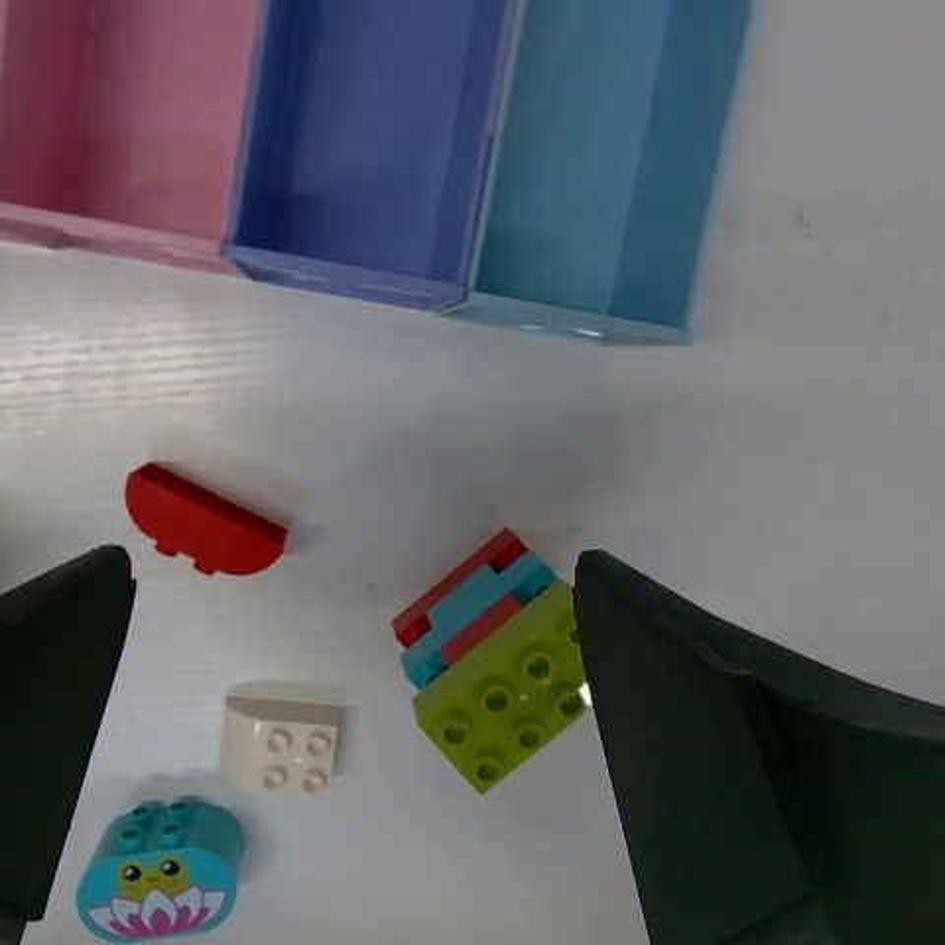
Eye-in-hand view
[request] If the red half-round stays put, which way does the yellow-green brick at column 510, row 690 go to reach it, right or left?
[reply] Left.
[request] Answer right or left: where is the yellow-green brick at column 510, row 690 relative to the cream brick at column 284, row 737 in the photo?
[reply] Right.
[request] Someone wants to drag the yellow-green brick at column 510, row 690 to the teal-and-pink brick at column 156, row 867. Do they drag it right or left in the picture?
[reply] Left.
[request] To drag the yellow-green brick at column 510, row 690 across to the red half-round, does it go up or down in the image?
[reply] Up.
[request] Answer up or down. In the frame, which way is the cream brick at column 284, row 737 from the red half-round?
[reply] Down.
